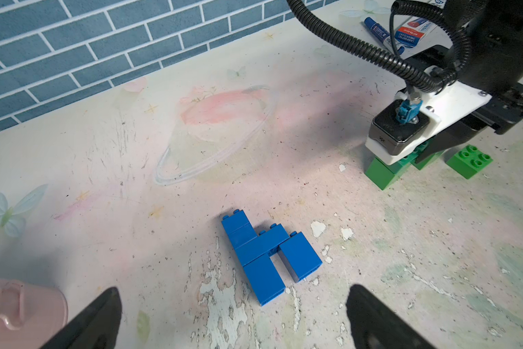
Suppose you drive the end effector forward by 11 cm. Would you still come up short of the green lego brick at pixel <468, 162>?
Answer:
Yes
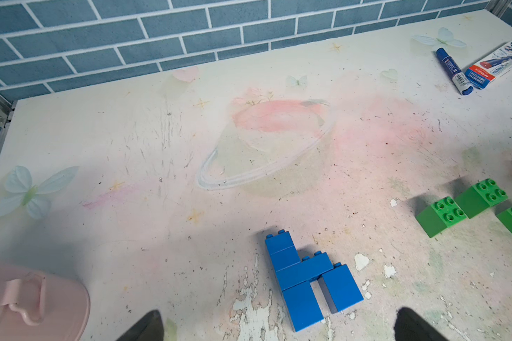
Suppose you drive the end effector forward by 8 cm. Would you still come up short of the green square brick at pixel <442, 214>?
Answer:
Yes
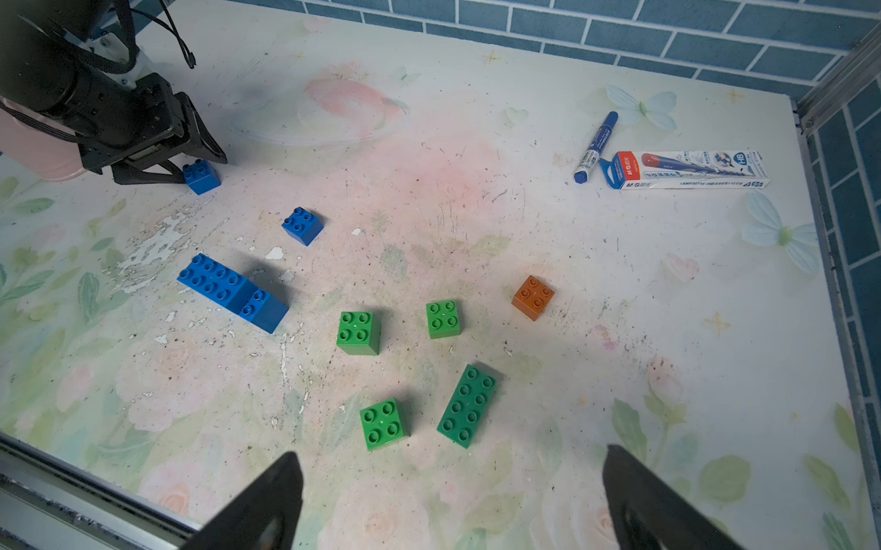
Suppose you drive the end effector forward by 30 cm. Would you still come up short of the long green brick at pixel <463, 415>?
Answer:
No
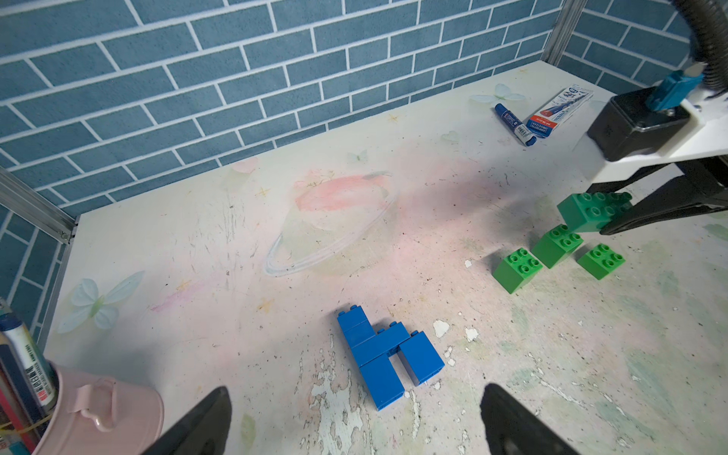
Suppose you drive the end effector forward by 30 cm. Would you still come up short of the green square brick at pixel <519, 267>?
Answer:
No
